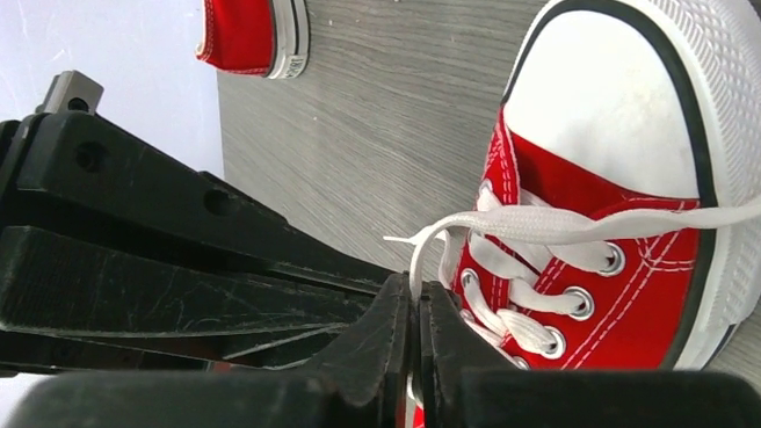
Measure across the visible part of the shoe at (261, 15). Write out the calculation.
Physical size: about 6.5 cm
Edges: (204, 15), (305, 15)
Apparent size = 305 - 204 = 101 px
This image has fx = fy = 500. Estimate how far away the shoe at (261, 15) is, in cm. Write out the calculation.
Distance = focal length * physical size / apparent size = 500 * 6.5 / 101 = 32.2 cm
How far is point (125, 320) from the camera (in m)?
0.120
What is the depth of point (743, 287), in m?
0.130
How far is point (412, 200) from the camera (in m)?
0.287
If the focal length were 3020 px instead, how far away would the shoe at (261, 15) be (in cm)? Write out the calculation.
Distance = focal length * physical size / apparent size = 3020 * 6.5 / 101 = 194.4 cm
